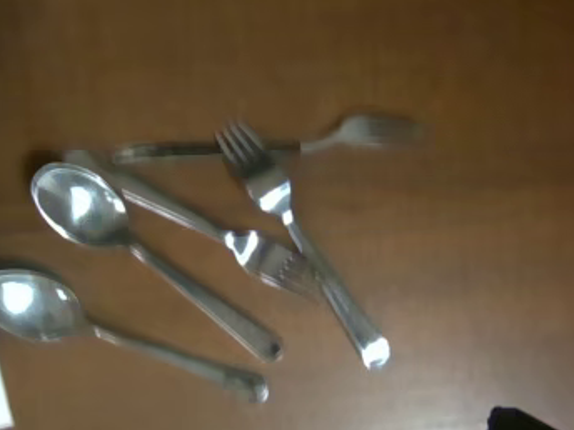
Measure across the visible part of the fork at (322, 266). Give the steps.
Actual size: about 18.7 cm
Opposite edges: (228, 128), (386, 359)
Size in the image = sqrt((386 - 228)^2 + (359 - 128)^2) = 280 px
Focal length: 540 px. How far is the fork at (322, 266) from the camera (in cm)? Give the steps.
Distance = focal length * actual size / size in the image = 540 * 18.7 / 280 = 36.1 cm
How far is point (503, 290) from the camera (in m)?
0.365
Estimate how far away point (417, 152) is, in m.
0.362
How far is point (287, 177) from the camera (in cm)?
36.0
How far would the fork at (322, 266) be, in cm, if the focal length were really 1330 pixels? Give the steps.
Distance = focal length * actual size / size in the image = 1330 * 18.7 / 280 = 88.8 cm
